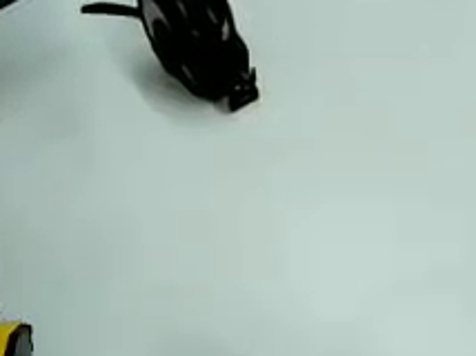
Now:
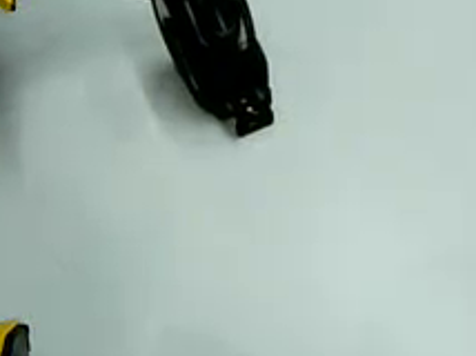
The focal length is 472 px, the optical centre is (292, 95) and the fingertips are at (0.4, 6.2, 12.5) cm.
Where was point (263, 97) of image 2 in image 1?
[248, 77]
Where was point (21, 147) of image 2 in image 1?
[27, 152]
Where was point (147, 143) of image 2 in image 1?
[151, 127]
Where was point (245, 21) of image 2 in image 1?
[227, 15]
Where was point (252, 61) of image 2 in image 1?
[234, 49]
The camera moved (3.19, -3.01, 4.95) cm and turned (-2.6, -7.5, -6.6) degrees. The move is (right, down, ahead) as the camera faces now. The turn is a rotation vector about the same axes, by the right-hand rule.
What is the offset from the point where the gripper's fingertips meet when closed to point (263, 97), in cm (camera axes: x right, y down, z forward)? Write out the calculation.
In image 1: (248, 77)
Lens distortion: small
Without the rotation = (248, 77) rotated by (2.6, 7.5, 6.6) degrees = (313, 54)
Disparity in x = 313 - 263 = 50 px
Pixels from centre = 313 - 292 = 21 px
Depth = (focal length * move right - pixels from centre * move ahead) / disparity = (472 * 3.19 - 21 * 4.95) / 50 = (1505.68 - 103.95) / 50 = 1401.73 / 50 = 28.0 cm
Right of the camera = (x - centre x) * depth / focal length = (263 - 292) * 28.0 / 472 = -1.7 cm
Down from the camera = (y - centre y) * depth / focal length = (97 - 95) * 28.0 / 472 = 0.1 cm
Offset = (right, down, depth) - fingertips = (-1.7, 0.1, 28.0) - (0.4, 6.2, 12.5) = (-2.1, -6.1, 15.5) cm
Between the fingers? no
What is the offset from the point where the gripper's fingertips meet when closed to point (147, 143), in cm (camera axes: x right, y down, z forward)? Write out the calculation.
In image 1: (151, 127)
Lens distortion: small
Without the rotation = (151, 127) rotated by (2.6, 7.5, 6.6) degrees = (215, 93)
Disparity in x = 215 - 147 = 68 px
Pixels from centre = 215 - 292 = -77 px
Depth = (focal length * move right - pixels from centre * move ahead) / disparity = (472 * 3.19 - (-77) * 4.95) / 68 = (1505.68 - (-381.15)) / 68 = 1886.83 / 68 = 27.7 cm
Right of the camera: about -8.8 cm
Down from the camera: about 2.9 cm
Offset = (right, down, depth) - fingertips = (-8.8, 2.9, 27.7) - (0.4, 6.2, 12.5) = (-9.2, -3.3, 15.2) cm
Between the fingers? no
